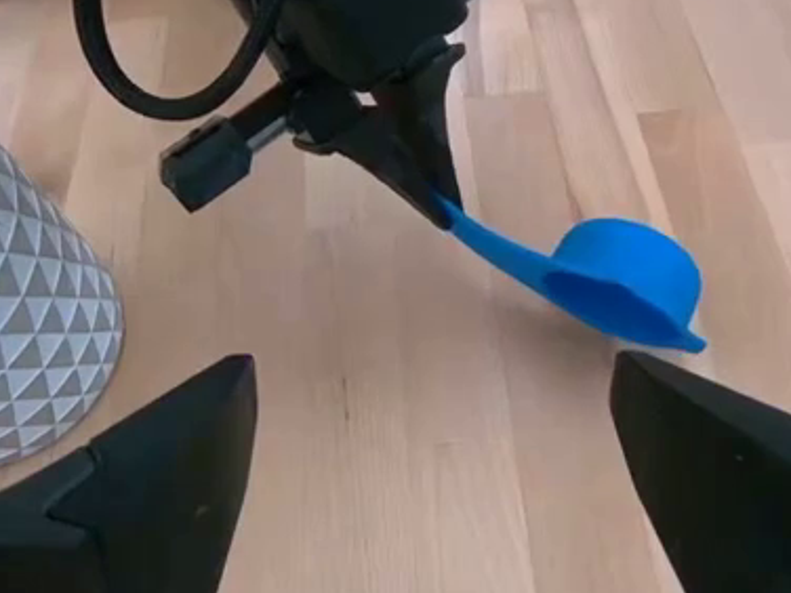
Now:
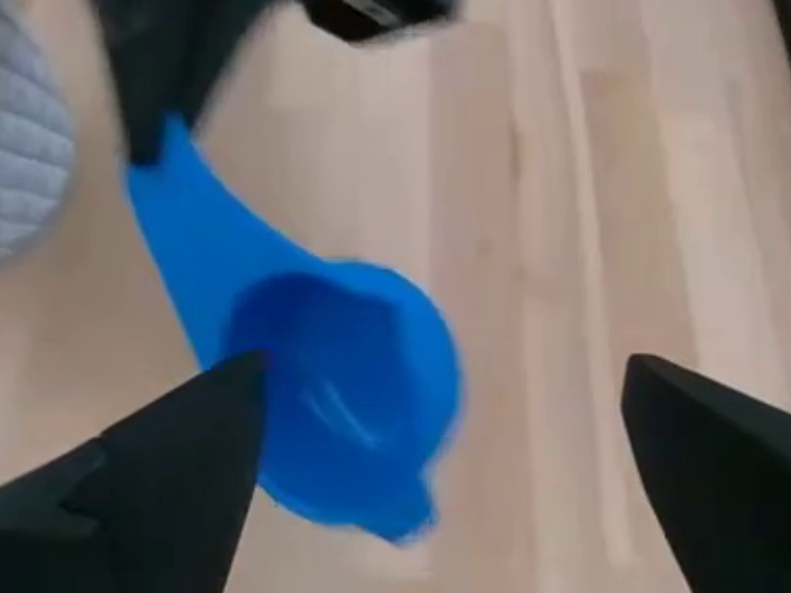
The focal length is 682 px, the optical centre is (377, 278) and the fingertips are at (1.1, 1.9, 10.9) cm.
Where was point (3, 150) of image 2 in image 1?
[38, 333]
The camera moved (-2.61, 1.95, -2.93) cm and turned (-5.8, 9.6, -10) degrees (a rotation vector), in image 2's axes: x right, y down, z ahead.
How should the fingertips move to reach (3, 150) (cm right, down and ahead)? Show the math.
In image 1: (38, 333)
Lens distortion: small
Without the rotation = (38, 333) rotated by (5.8, -9.6, 10) degrees = (-118, 189)
Shift in x = -118 - 3 = -121 px
Pixels from centre = -118 - 377 = -495 px
Depth = (focal length · move right - pixels from centre · move ahead) / shift = (682 · (-2.61) - (-495) · (-2.93)) / (-121) = (-1780.02 - 1450.35) / (-121) = -3230.37 / (-121) = 26.7 cm
Right of the camera ≈ -14.8 cm
Down from the camera ≈ -5.1 cm
Offset = (right, down, depth) - fingertips = (-14.8, -5.1, 26.7) - (1.1, 1.9, 10.9) = (-15.9, -7.0, 15.8) cm
Would closing now pinch that exact spot? no
